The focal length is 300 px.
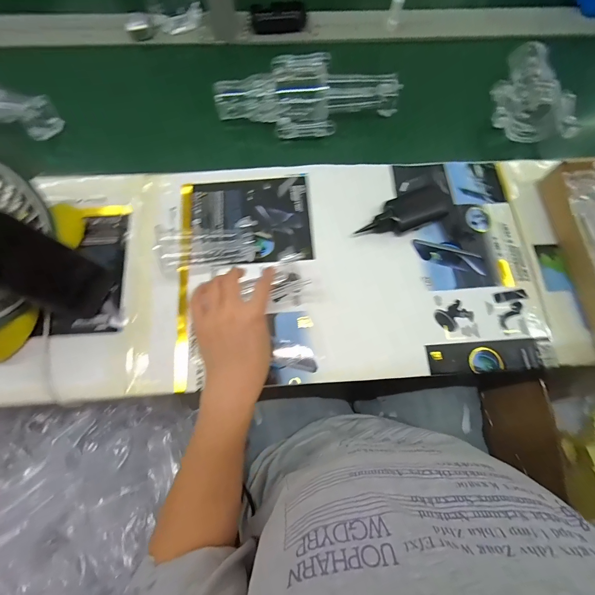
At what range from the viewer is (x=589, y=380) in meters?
0.556

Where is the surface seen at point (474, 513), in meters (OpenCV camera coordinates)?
(0.139, 0.170, 0.239)

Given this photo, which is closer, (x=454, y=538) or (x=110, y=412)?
(x=454, y=538)

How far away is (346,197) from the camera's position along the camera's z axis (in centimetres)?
48.1

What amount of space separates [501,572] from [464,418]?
0.333 metres

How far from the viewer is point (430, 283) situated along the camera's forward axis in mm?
446

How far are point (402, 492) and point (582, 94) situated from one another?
1.274 m

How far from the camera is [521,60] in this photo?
54.2 centimetres

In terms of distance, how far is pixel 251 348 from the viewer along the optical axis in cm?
31.7

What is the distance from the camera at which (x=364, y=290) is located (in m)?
0.441

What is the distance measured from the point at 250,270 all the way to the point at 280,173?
17.3 cm

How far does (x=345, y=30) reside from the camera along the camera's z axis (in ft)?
1.975

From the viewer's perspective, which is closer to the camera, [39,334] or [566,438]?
[39,334]

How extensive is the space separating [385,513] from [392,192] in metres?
0.424

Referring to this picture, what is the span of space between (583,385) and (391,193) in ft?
1.683

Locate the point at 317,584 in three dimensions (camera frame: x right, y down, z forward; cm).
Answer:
(1.3, 18.9, 20.1)

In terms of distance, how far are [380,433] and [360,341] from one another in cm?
12.2

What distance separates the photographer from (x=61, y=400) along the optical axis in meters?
0.380

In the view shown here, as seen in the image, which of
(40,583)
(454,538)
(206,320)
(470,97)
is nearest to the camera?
(454,538)

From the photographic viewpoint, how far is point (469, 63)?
59.3 centimetres

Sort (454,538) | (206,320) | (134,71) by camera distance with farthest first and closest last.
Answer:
1. (134,71)
2. (206,320)
3. (454,538)

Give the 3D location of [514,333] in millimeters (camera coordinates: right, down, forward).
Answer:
(301, 50, 422)

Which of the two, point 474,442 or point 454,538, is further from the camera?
point 474,442
